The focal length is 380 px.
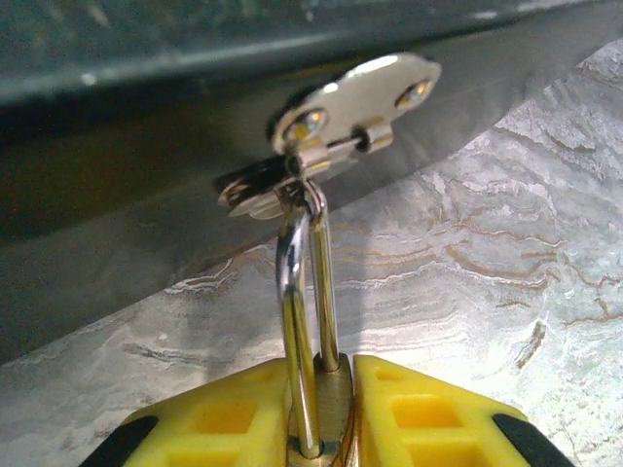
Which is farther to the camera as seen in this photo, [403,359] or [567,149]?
[567,149]

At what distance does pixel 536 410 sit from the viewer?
136 millimetres

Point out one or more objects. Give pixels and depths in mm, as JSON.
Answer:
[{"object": "padlock", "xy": [296, 321], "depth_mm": 56}, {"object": "hasp", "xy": [355, 92], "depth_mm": 46}, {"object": "marbled table", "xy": [506, 253], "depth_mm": 156}]

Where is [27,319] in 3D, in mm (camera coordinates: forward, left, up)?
(62, 48, -14)

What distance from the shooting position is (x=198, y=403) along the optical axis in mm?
68

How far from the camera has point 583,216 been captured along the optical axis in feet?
0.608

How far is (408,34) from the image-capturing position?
44 millimetres

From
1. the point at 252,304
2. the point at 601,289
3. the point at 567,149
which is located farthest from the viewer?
the point at 567,149

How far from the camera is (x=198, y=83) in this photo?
33mm

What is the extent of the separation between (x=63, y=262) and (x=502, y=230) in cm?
15.6

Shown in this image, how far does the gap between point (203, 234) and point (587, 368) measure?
0.164 metres

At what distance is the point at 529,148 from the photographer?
0.186 m

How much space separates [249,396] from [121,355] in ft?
0.133

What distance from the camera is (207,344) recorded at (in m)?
0.100

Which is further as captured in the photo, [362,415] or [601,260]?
[601,260]

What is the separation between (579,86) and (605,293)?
131 millimetres

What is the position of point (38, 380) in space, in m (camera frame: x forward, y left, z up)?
(0.084, 0.062, -0.033)

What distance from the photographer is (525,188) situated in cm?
17.4
